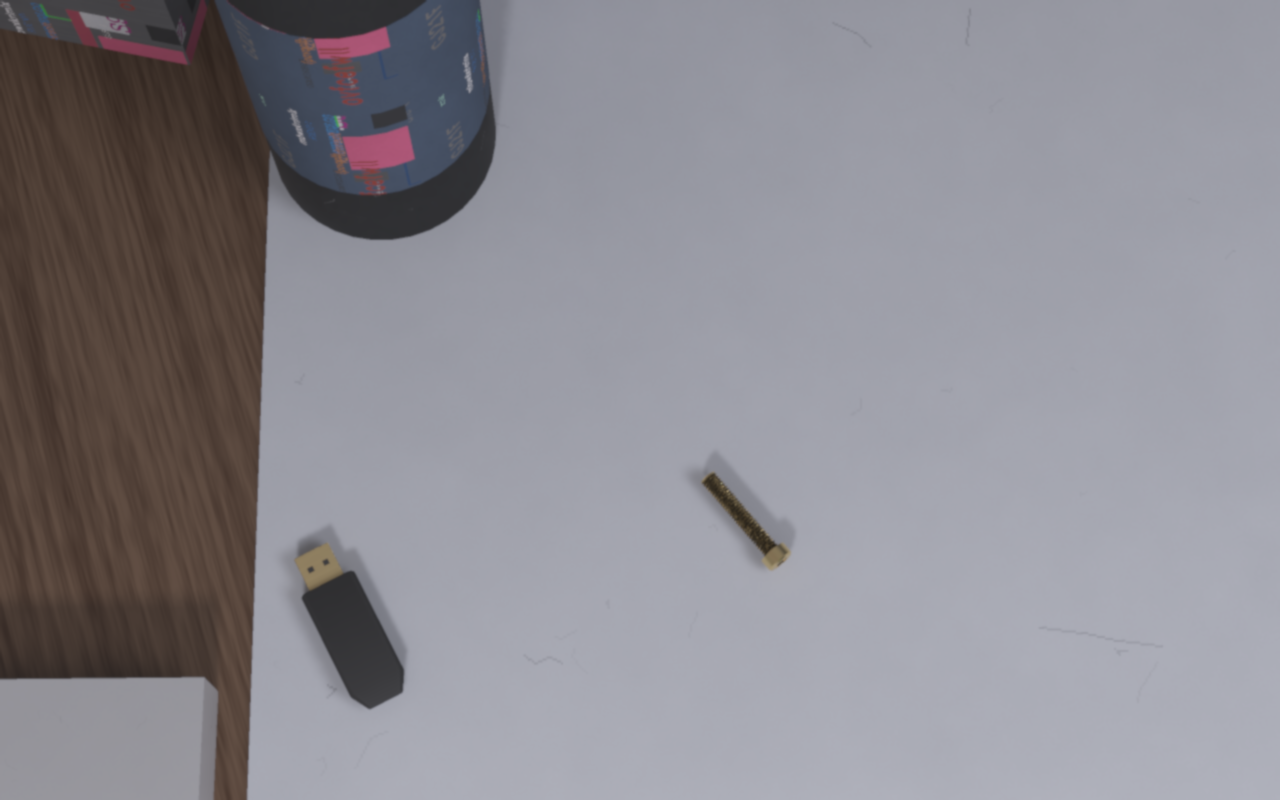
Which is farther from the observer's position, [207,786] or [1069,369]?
[1069,369]

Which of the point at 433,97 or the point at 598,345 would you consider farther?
the point at 598,345

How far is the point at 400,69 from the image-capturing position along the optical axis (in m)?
0.642

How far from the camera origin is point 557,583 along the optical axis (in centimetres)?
72.2

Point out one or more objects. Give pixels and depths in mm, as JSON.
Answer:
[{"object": "bolt", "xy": [747, 523], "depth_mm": 721}]

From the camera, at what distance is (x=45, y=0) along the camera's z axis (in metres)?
0.749

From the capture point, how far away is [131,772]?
2.229 ft

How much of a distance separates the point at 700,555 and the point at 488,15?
205mm

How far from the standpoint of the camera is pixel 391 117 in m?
0.668

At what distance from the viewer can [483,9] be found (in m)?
0.783

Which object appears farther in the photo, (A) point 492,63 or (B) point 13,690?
(A) point 492,63

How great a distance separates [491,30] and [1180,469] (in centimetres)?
27.6

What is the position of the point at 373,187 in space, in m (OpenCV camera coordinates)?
(-0.084, -0.067, 0.713)

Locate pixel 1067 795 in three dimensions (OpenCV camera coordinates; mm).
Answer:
(133, 123, 704)

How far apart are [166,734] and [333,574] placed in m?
0.073

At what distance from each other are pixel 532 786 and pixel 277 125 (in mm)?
219

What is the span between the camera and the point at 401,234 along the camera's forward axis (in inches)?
29.67

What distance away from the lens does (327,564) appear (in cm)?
71.7
